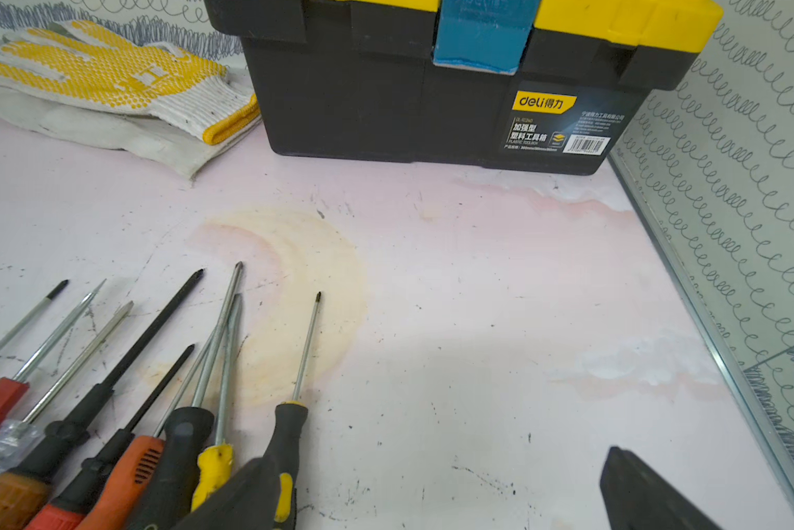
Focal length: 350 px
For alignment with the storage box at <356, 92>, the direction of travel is left.
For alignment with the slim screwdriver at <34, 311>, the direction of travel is left.
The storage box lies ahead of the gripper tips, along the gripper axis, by 0.242m.
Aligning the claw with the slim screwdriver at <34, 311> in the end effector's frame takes 0.242m left and 0.023m down.
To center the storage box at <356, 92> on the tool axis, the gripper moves 0.065m left and 0.085m up.
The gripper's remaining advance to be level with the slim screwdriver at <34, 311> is 0.113m.
